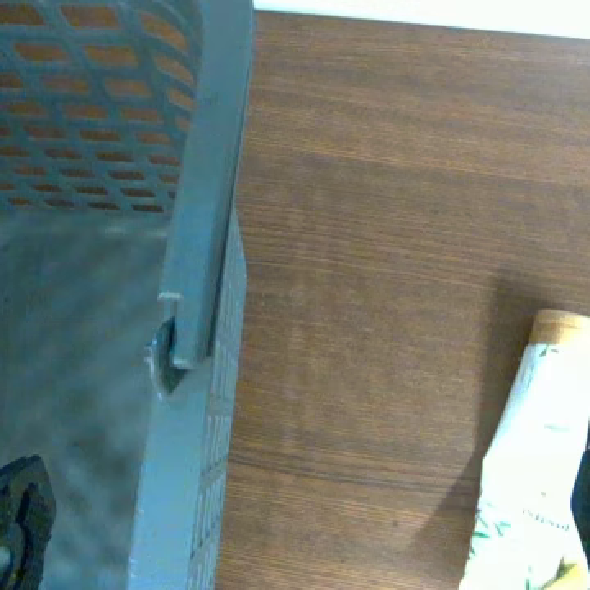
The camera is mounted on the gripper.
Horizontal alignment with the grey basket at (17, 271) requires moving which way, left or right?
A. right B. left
B.

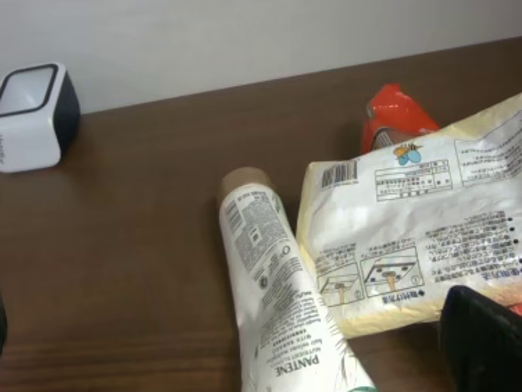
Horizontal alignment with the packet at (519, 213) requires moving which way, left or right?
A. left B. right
B.

